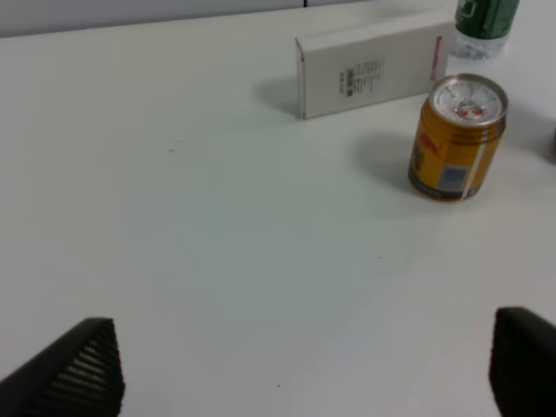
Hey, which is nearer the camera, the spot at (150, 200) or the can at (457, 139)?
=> The can at (457, 139).
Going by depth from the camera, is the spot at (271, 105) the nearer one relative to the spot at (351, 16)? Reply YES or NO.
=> YES.
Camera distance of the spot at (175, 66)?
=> 57.7cm.
